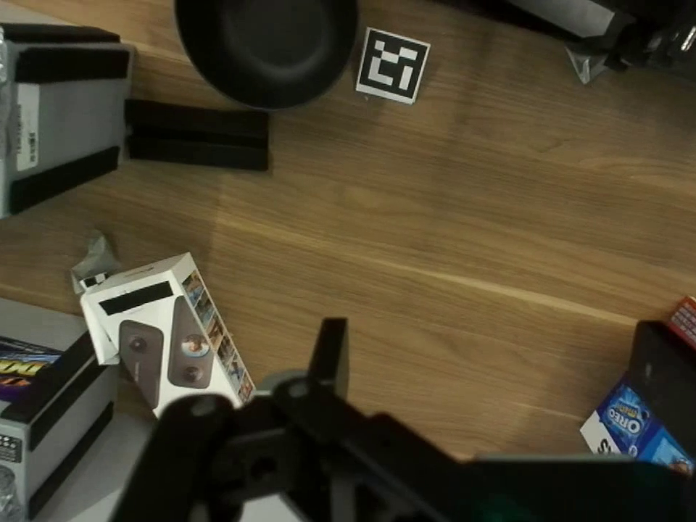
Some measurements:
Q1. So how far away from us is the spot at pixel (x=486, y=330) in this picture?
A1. 68.1 centimetres

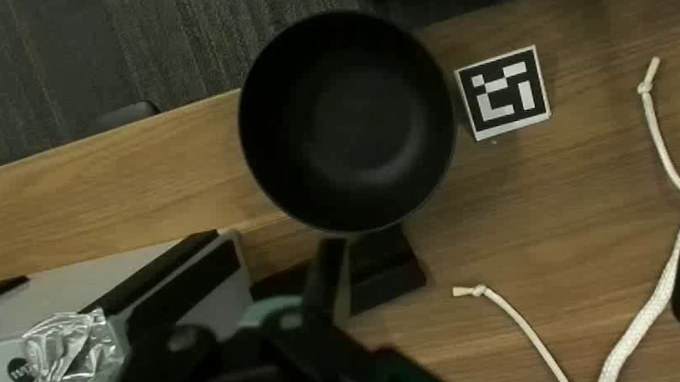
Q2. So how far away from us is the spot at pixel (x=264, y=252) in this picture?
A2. 59.1 centimetres

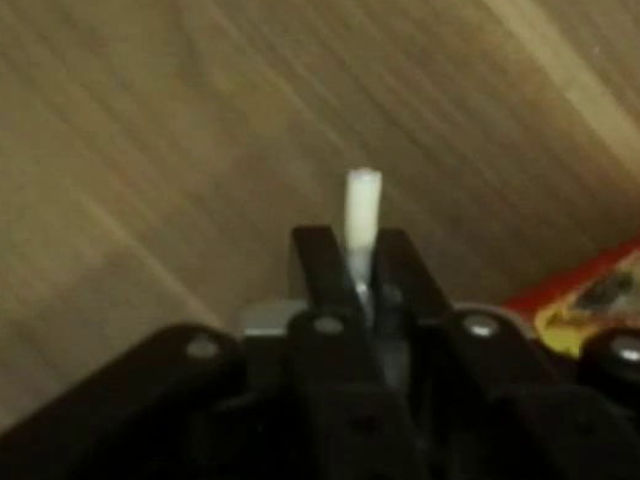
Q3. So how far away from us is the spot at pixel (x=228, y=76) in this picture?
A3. 30.7 centimetres

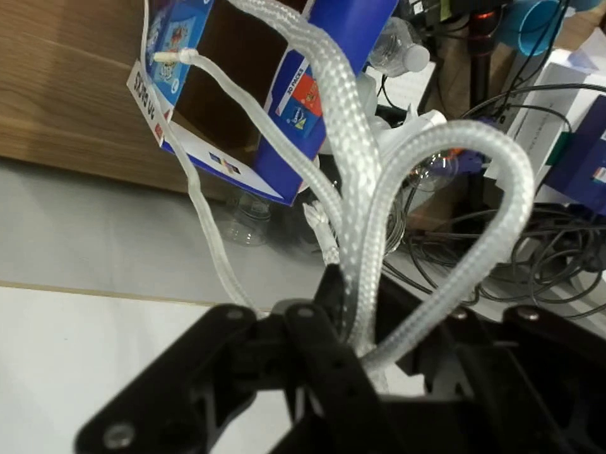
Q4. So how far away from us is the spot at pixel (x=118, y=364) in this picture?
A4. 39.3 centimetres

